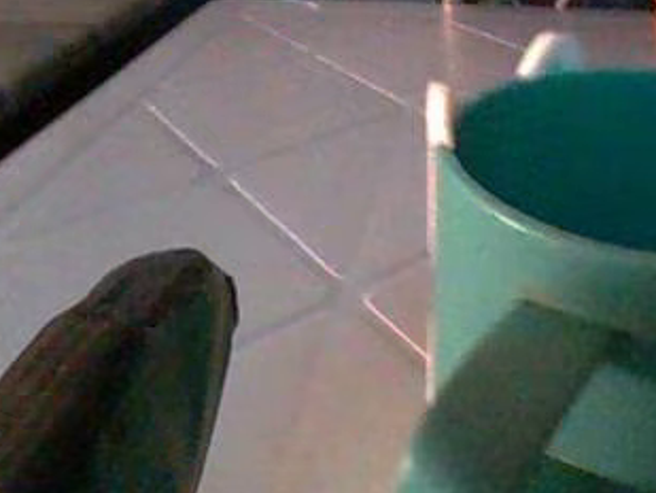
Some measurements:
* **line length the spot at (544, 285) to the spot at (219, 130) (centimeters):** 28.9
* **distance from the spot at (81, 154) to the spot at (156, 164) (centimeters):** 3.5
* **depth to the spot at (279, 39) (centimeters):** 51.5
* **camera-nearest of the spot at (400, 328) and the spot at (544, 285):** spot at (544, 285)
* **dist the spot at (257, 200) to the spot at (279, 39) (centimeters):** 21.4
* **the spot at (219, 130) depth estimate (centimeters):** 39.0
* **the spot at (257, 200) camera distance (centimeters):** 32.8
